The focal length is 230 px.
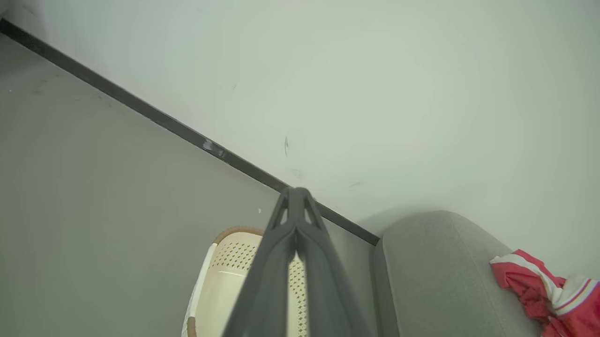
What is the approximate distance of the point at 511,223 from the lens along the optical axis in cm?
71.2

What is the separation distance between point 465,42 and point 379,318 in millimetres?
725

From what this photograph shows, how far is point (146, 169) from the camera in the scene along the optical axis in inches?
20.76

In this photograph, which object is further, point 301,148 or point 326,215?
point 326,215

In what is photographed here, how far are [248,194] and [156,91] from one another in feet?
1.246

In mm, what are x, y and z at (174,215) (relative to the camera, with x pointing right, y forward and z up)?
(-280, 501, -121)

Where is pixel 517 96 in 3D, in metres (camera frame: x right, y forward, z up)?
(0.485, 0.493, 0.145)

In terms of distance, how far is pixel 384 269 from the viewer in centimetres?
67.2

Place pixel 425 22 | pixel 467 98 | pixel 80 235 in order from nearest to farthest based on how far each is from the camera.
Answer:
pixel 80 235 < pixel 425 22 < pixel 467 98

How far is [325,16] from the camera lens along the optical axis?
18.11 inches

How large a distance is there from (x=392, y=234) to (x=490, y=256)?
24.8cm

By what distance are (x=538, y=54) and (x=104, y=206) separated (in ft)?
3.005

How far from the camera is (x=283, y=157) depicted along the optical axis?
0.691m

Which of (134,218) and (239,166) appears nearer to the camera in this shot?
(134,218)

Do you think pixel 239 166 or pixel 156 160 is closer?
pixel 156 160

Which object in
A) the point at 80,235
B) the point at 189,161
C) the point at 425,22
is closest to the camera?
the point at 80,235

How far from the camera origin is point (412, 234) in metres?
0.658

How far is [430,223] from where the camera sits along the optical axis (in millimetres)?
640

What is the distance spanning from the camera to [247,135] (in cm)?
66.1

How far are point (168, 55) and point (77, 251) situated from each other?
0.453m

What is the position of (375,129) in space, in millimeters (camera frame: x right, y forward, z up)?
(194, 595, 82)

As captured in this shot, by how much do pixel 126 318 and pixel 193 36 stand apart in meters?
0.565

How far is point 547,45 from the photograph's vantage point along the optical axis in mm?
426
